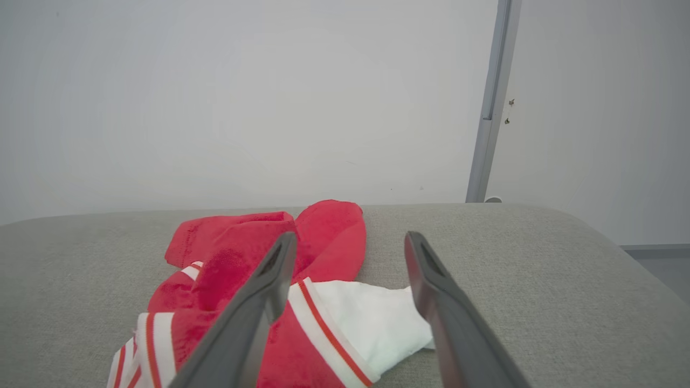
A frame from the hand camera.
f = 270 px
Comparing how far the slim grey metal post near <490, 108> and the point at <450, 288> are from the camera, the farther is the slim grey metal post near <490, 108>.
In this image, the depth of the point at <346, 178> is roughly 0.576 m.
Of the point at <612, 114> and the point at <101, 204>, the camera is farther from the point at <101, 204>.
A straight line from the point at <612, 114> to the slim grey metal post near <490, 108> would be 0.264 m long.
Seen from the camera, the point at <108, 350> lies at a depth of 0.221 m.
Checking the point at <108, 310> against the point at <582, 330>, the farther from the camera turns out to be the point at <108, 310>.
The distance from the point at <346, 178> to the point at <108, 350> is 0.446 m.
